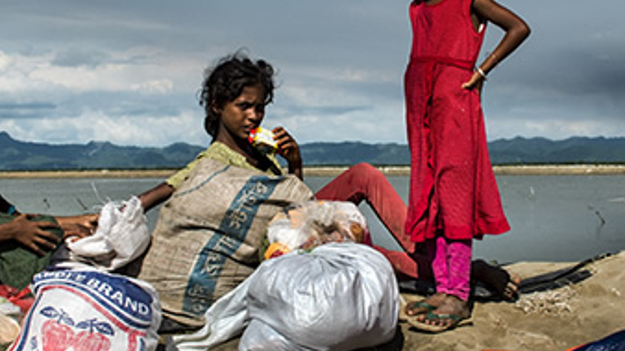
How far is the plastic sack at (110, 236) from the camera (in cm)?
350.0
